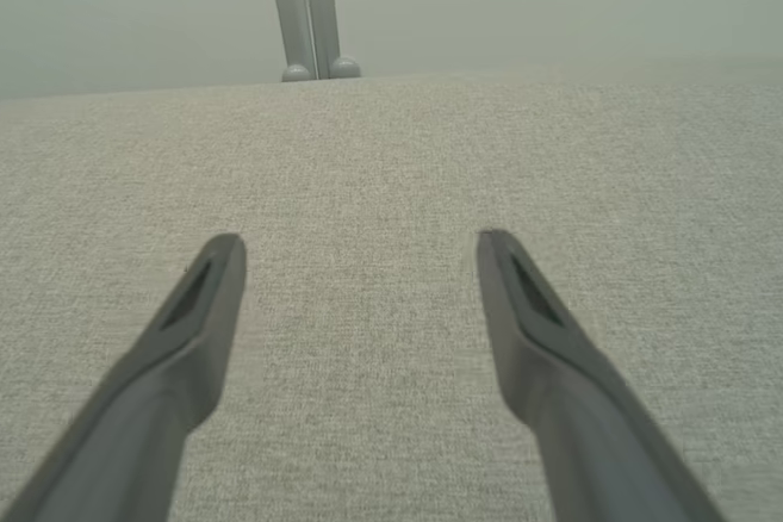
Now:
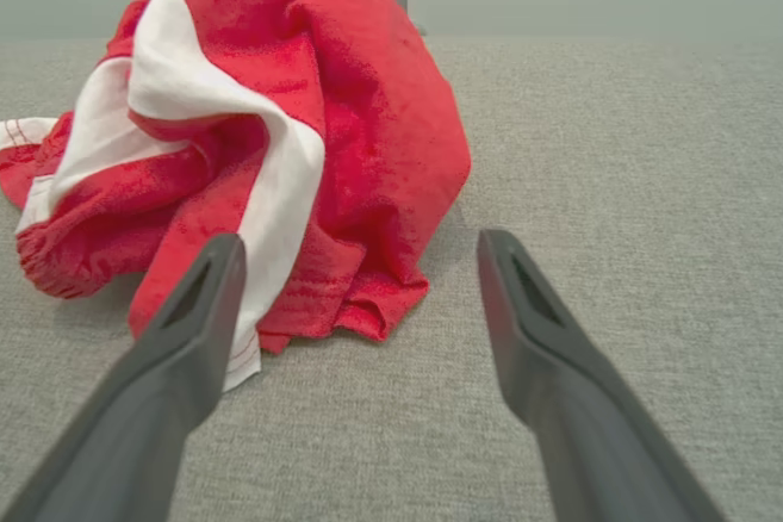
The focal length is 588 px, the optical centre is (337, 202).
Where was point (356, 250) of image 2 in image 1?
hidden
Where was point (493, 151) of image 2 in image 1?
[377, 192]
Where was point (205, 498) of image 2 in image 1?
out of view
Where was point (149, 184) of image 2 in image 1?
moved
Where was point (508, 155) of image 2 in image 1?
[389, 195]
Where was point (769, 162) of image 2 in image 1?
[627, 185]
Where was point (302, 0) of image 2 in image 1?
moved
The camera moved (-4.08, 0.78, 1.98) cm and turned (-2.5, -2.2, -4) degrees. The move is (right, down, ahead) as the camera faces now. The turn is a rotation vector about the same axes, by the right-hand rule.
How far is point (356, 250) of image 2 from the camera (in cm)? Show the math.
Same point in image 1: hidden, so can't triangulate
Estimated depth ~ 19.2 cm
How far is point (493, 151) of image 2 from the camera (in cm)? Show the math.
Same point in image 1: (377, 192)
Lens distortion: small
Corrected for the turn = (377, 192) rotated by (2.5, 2.2, 4) degrees = (401, 170)
Disparity in x = 401 - 493 = -92 px
Pixels from centre = 401 - 337 = 64 px
Depth = (focal length * move right - pixels from centre * move ahead) / disparity = (588 * (-4.08) - 64 * 1.98) / (-92) = (-2399.04 - 126.72) / (-92) = -2525.76 / (-92) = 27.5 cm
